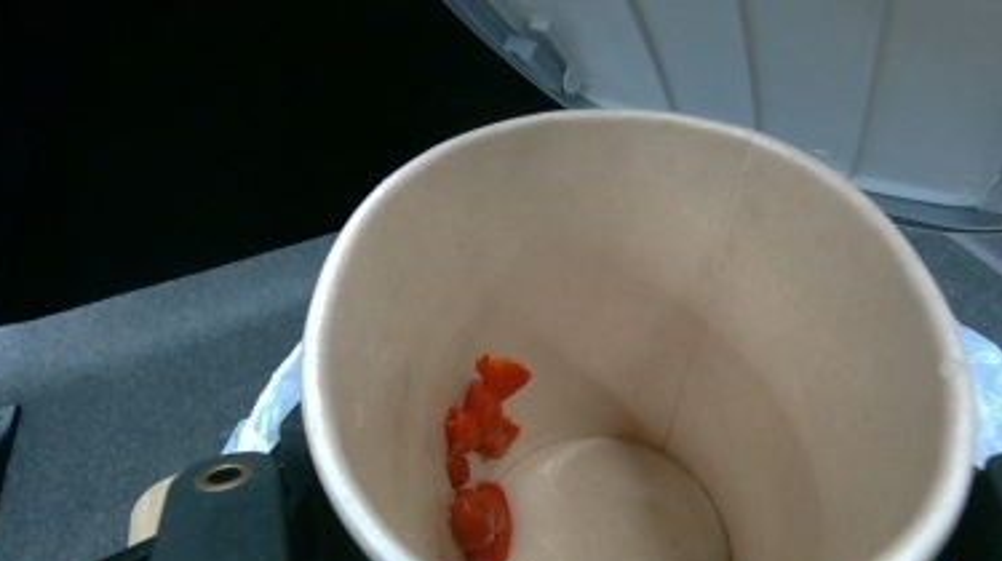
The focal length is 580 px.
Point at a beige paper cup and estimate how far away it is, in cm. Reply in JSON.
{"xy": [631, 247], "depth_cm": 13.1}
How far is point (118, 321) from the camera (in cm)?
143.6
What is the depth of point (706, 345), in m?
0.142
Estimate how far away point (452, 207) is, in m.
0.101
